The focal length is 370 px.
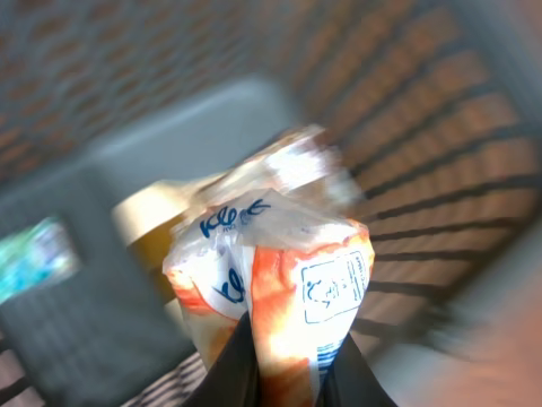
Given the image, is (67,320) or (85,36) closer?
(85,36)

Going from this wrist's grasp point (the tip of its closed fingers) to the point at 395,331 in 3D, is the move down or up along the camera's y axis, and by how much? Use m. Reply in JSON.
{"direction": "down", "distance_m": 0.029}

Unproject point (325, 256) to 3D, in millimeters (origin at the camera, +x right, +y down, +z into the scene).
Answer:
(10, 9, 65)

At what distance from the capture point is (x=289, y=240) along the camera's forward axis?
0.068 metres

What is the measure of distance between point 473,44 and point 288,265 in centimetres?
23.8

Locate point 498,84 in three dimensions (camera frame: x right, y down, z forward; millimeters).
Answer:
(147, -77, 227)

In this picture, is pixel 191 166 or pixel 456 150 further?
pixel 191 166

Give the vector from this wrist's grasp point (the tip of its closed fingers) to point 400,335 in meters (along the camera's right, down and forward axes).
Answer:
(0.058, 0.029, 0.078)

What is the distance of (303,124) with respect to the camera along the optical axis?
0.432m

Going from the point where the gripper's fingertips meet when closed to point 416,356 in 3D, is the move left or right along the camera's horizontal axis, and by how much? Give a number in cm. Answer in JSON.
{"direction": "right", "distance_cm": 6.1}

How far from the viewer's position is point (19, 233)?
33.3 centimetres

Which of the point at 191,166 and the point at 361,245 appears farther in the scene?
the point at 191,166

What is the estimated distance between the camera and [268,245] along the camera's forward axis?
2.65 inches

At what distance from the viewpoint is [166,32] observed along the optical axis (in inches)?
11.94

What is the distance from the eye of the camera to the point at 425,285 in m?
0.208

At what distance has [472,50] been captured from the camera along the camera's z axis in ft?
0.760

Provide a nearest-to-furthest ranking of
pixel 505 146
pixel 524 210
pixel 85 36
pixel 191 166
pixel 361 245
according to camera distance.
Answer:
pixel 361 245, pixel 524 210, pixel 505 146, pixel 85 36, pixel 191 166

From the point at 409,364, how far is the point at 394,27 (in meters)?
0.236

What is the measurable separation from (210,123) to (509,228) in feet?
1.038

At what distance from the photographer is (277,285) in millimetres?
64

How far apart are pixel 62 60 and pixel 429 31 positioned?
26.2cm

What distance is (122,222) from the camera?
37.6 centimetres

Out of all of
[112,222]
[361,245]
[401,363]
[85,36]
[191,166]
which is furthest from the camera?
[191,166]

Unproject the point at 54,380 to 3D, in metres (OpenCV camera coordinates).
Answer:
(-0.192, 0.157, 0.334)

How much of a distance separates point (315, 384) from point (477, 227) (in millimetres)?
221

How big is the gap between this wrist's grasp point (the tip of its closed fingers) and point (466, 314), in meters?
0.108
